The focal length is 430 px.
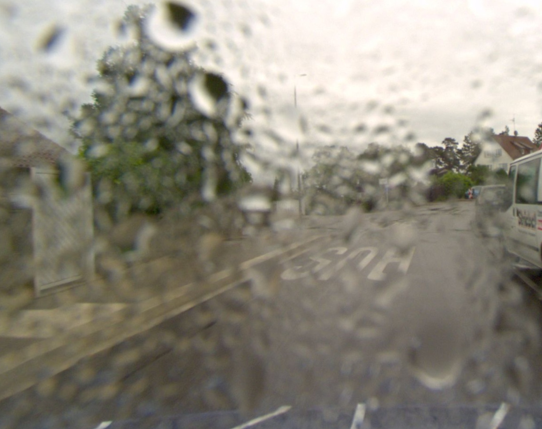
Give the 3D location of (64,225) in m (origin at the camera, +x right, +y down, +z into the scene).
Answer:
(-3.10, 0.15, 7.63)

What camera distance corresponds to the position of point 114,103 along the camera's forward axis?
9.86 m

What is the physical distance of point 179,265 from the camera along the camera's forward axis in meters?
9.61

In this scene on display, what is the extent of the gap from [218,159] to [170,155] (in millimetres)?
1092

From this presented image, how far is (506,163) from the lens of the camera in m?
67.7

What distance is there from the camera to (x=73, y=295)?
7634mm

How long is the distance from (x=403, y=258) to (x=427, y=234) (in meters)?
4.92

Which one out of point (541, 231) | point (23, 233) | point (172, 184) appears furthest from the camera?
point (172, 184)

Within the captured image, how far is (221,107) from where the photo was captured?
10.8 meters

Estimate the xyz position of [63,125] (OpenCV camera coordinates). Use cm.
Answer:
(-450, -207, 1085)

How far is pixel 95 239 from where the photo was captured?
8124 mm

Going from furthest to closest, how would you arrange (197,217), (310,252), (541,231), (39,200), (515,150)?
(515,150), (197,217), (310,252), (39,200), (541,231)

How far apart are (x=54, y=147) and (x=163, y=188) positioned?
1116cm

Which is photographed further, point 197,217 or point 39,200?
point 197,217

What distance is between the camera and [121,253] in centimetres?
881

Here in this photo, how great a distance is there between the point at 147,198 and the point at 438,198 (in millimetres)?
36859

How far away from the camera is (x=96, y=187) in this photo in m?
8.01

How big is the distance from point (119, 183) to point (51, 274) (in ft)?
6.88

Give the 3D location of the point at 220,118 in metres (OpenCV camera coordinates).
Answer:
(-1.09, -2.32, 10.68)

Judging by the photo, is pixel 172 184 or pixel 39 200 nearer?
pixel 39 200

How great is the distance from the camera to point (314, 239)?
12903 mm

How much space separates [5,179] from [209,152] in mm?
5060

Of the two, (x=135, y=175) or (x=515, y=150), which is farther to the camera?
(x=515, y=150)
